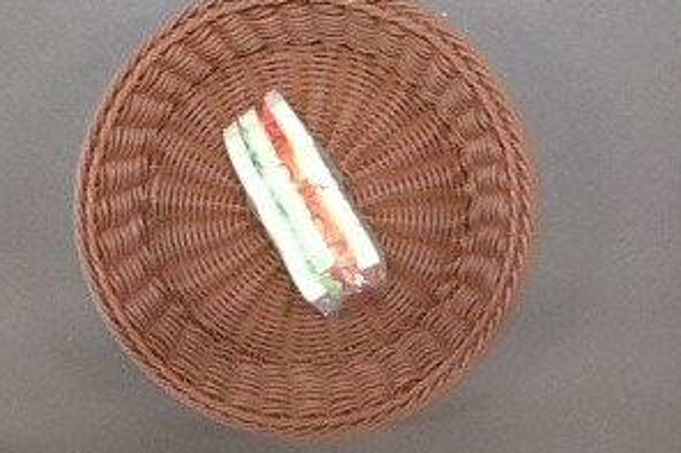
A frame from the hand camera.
Would the claim that the basket @ [143, 300] is smaller than the sandwich be incorrect for the real objects?
A) yes
B) no
Answer: A
At the same range, which of the basket @ [143, 300] or the sandwich would return fewer points to a depth camera?
A) the basket
B) the sandwich
Answer: B
